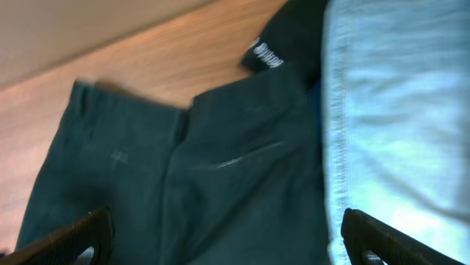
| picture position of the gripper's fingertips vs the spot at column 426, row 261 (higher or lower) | Higher |
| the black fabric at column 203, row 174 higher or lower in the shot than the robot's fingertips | Higher |
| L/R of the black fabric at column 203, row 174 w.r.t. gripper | Left |
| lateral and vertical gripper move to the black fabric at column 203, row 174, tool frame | Left by 2 inches and down by 5 inches |
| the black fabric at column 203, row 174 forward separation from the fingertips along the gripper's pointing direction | 8 inches |
